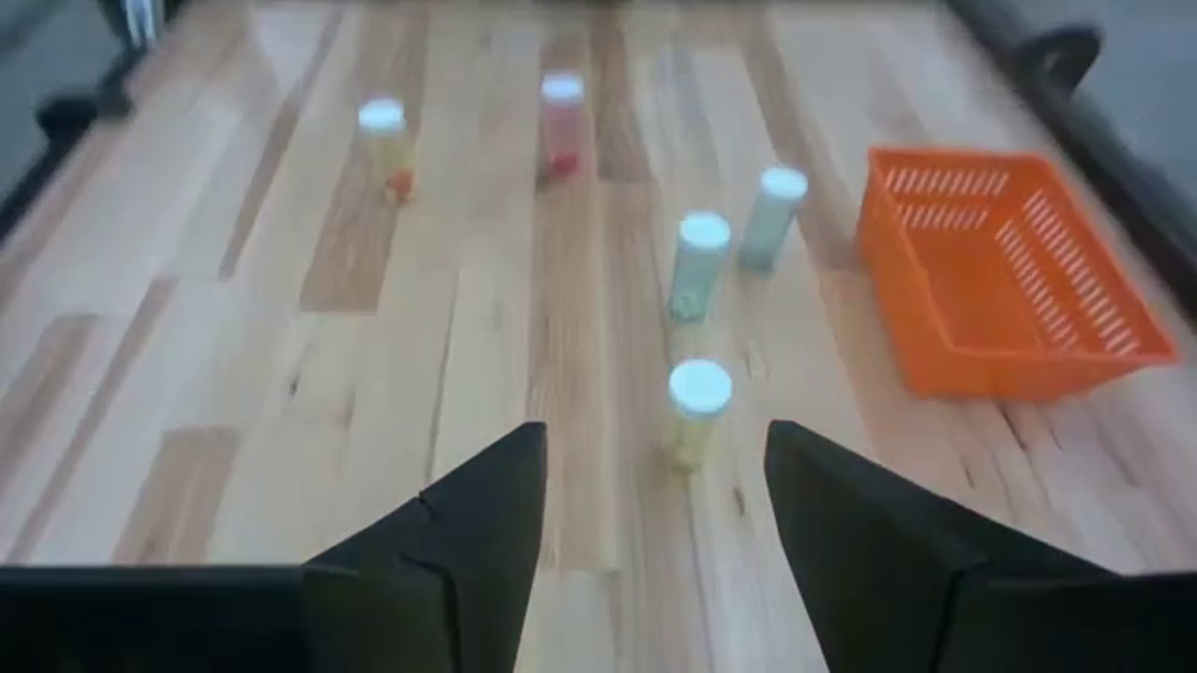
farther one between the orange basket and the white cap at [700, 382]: orange basket
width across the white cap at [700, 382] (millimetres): 25
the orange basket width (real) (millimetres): 119
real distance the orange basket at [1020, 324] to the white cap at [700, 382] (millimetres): 232
